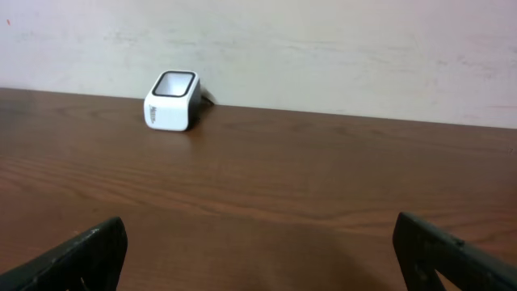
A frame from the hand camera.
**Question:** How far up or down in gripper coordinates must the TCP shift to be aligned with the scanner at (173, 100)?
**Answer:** down 53 mm

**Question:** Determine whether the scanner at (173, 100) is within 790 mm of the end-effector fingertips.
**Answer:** yes

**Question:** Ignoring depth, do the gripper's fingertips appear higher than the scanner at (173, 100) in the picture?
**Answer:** no

